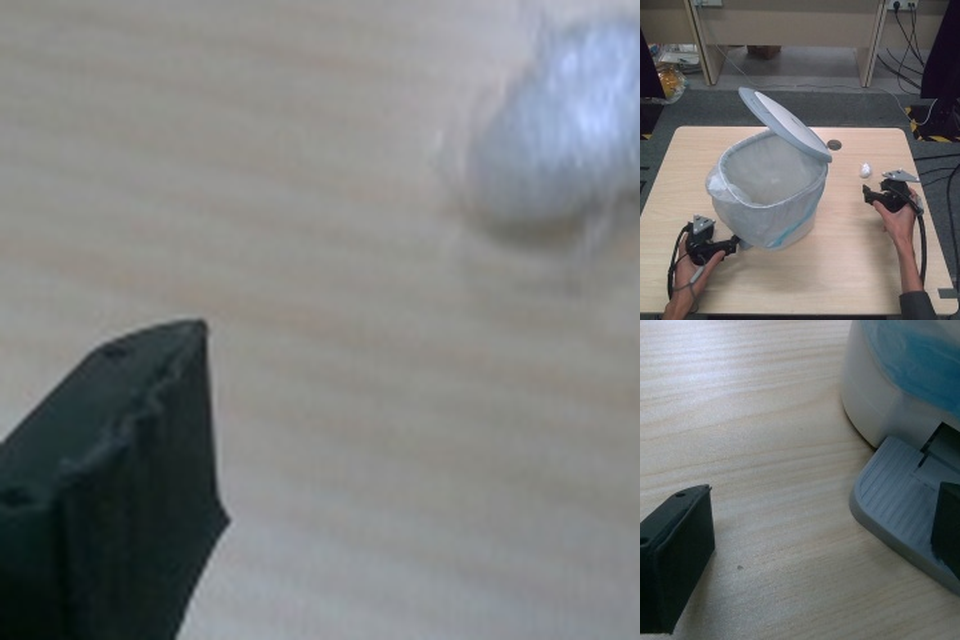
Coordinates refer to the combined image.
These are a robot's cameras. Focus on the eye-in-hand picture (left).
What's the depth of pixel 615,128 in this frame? That's 7.0 inches.
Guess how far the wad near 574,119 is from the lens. 7.1 inches.
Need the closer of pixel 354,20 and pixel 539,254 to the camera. Pixel 539,254 is closest.
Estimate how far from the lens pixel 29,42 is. About 9.0 inches.
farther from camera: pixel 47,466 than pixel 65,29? No.
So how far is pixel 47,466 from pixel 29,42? The distance is about 7.0 inches.
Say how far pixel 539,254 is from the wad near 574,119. My estimate is 1.1 inches.
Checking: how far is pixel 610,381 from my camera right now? It's about 6.4 inches away.
